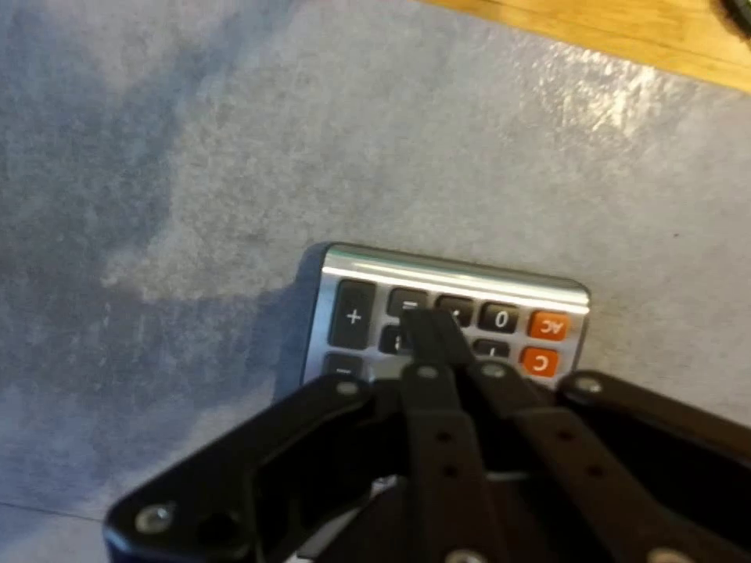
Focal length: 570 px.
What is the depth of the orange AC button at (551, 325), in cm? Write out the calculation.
Actual span: about 1.5 cm
Edges: (530, 322), (568, 328)
Span in the image = sqrt((568 - 530)^2 + (328 - 322)^2) = 38 px
Distance from the camera = focal length * actual span / span in the image = 570 * 1.5 / 38 = 22.5 cm
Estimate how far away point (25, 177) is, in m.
0.20
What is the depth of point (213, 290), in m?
0.22
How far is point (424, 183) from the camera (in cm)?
20.9
